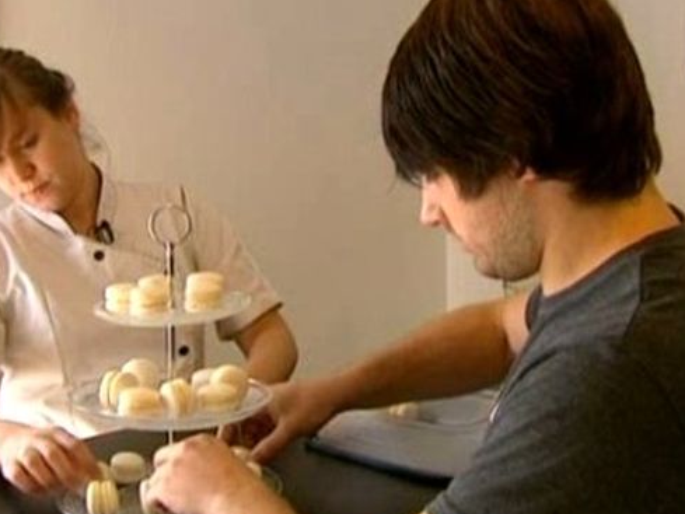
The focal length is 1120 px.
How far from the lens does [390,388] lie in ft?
4.65

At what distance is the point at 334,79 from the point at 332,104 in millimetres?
65

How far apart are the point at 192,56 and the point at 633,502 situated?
1.98 m

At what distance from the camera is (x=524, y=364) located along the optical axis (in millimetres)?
856

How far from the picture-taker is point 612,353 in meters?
0.78

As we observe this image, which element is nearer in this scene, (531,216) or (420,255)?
(531,216)

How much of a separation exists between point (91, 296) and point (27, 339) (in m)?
0.12

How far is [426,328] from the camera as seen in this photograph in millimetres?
1469

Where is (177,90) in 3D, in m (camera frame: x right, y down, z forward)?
(-0.38, -0.38, 2.54)

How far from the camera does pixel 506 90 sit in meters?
0.83

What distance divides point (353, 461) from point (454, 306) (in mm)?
2070

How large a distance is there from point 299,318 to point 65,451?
166 cm

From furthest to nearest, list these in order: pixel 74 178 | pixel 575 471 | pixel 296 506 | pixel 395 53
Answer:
pixel 74 178, pixel 296 506, pixel 395 53, pixel 575 471

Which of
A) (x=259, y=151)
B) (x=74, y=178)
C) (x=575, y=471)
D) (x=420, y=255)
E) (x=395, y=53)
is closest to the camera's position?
(x=575, y=471)

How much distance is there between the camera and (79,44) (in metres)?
2.34

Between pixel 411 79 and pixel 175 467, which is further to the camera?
pixel 175 467

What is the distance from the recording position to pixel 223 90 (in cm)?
264

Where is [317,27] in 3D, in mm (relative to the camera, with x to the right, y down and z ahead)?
(-64, -584, 2840)

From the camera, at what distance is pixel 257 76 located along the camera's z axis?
271cm

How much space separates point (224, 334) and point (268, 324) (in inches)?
3.6

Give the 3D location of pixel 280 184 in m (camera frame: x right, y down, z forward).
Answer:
(-0.15, -0.18, 2.79)

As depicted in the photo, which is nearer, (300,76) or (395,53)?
(395,53)

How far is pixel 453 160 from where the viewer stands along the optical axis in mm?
869
